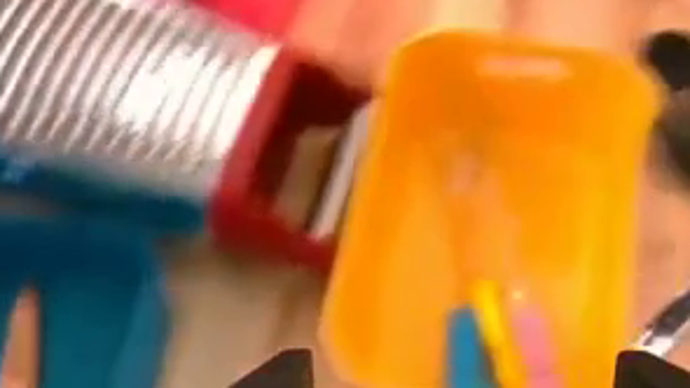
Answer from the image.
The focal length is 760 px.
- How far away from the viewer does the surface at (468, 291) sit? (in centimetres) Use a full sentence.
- From where the picture was taken, the surface at (468, 291) is about 42.0 centimetres away.
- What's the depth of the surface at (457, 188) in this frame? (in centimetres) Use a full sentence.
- Measured from the camera, the surface at (457, 188) is 45.1 centimetres away.
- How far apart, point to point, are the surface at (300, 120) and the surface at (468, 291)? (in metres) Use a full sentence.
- The distance from the surface at (300, 120) to the surface at (468, 291) is 0.143 metres.
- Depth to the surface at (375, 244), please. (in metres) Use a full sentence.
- The surface at (375, 244) appears at a camera distance of 0.400 metres.
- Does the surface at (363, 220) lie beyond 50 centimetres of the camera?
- no
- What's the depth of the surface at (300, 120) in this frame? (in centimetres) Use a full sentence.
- Looking through the camera, the surface at (300, 120) is about 46.1 centimetres away.
